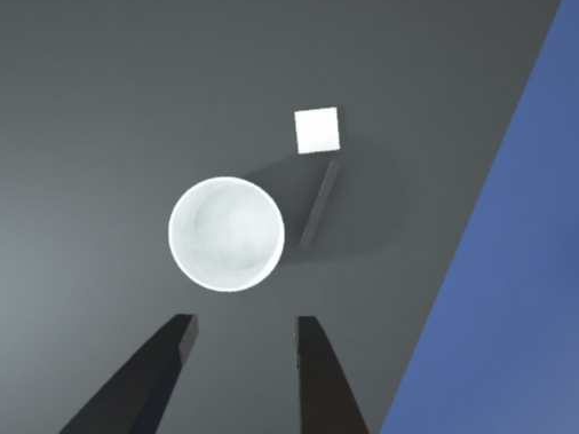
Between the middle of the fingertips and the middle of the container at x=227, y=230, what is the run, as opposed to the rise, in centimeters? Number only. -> 5.1
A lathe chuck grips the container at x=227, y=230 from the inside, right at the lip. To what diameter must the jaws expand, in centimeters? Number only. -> 11.8
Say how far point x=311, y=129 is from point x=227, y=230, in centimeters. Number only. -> 16.5
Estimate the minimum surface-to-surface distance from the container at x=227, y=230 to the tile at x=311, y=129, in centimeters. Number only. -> 6.5
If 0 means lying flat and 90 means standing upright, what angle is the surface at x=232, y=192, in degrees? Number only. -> 0
